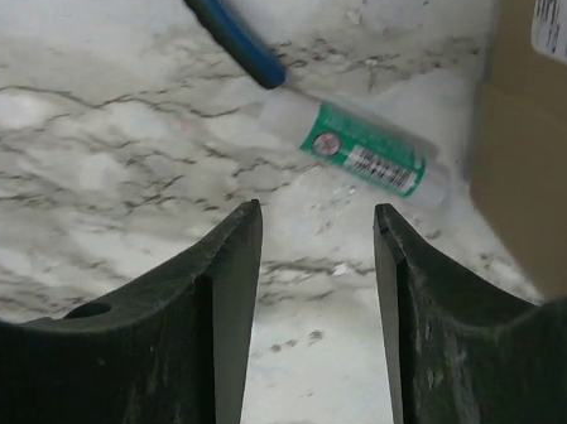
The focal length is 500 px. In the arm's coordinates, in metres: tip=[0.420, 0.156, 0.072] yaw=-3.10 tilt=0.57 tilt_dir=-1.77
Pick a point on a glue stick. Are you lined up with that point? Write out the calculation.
Glue stick: pixel (325, 131)
Where the gripper would land: (301, 155)
Error right in the image ≈ 0.008 m
Error up in the image ≈ 0.016 m
Image right, in the arm's axes = (cos(yaw), sin(yaw)) = (cos(-3.10), sin(-3.10)) = (-0.999, -0.042)
Image up, in the arm's axes = (-sin(yaw), cos(yaw)) = (0.042, -0.999)
Move = error right × image right + error up × image up = 0.008 × (-0.999, -0.042) + 0.016 × (0.042, -0.999) = (-0.007, -0.016) m
New position = tip + move = (0.420, 0.156) + (-0.007, -0.016) = (0.413, 0.140) m
Distance to move = √((-0.007)² + (-0.016)²) = 0.017 m
Lined up (within 0.02 m)? 0.017 < 0.02, so yes
